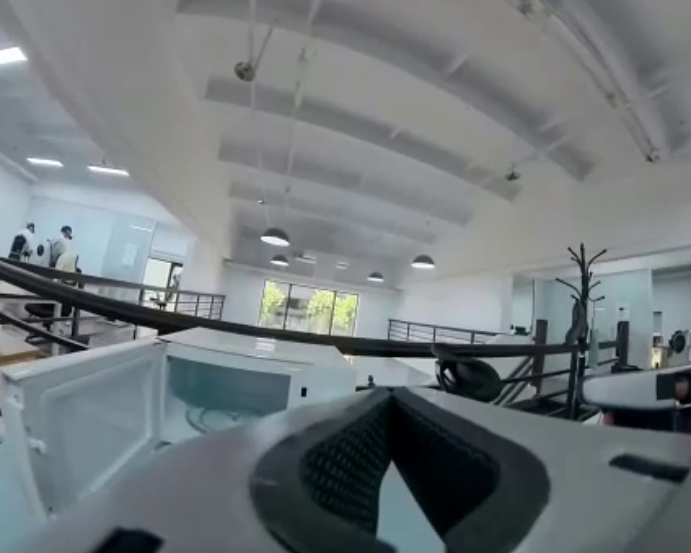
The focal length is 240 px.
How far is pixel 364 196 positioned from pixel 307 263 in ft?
8.085

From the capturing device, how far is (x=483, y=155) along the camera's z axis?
3344mm

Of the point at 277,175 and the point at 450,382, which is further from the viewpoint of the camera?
the point at 277,175

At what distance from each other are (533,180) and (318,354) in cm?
470.9

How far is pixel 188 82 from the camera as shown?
247.5 centimetres

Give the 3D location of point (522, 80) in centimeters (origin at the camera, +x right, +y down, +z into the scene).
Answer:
(187.8, -219.8, 184.2)

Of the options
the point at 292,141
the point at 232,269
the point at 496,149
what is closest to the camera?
the point at 496,149

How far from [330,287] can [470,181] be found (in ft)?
13.456

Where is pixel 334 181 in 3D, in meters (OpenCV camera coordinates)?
(-0.237, -1.854, 4.682)

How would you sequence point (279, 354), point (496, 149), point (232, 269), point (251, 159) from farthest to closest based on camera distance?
point (232, 269) → point (251, 159) → point (496, 149) → point (279, 354)

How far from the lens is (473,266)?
5025 millimetres

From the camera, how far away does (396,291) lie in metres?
6.348

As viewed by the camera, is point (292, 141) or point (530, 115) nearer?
point (530, 115)

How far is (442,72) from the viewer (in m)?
2.067

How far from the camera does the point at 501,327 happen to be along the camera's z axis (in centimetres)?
445.6

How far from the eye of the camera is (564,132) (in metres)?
2.256

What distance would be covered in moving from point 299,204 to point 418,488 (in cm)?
582.0

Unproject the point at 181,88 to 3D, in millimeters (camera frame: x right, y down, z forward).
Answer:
(-2155, -2305, 2427)

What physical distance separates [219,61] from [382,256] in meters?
5.452

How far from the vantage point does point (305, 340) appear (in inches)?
39.02

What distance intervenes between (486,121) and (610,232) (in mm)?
2827

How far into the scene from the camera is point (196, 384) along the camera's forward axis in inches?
26.99

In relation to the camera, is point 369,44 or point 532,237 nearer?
point 369,44
